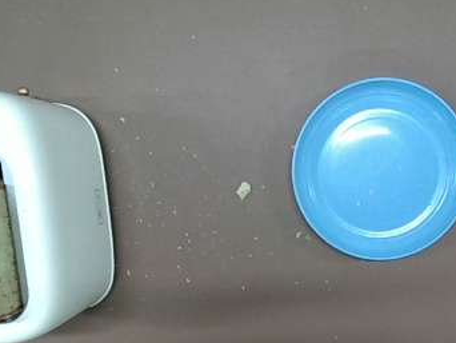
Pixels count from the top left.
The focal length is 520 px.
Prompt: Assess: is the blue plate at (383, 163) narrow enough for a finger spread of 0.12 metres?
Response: No

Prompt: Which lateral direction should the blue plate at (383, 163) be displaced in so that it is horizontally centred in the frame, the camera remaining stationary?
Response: Left

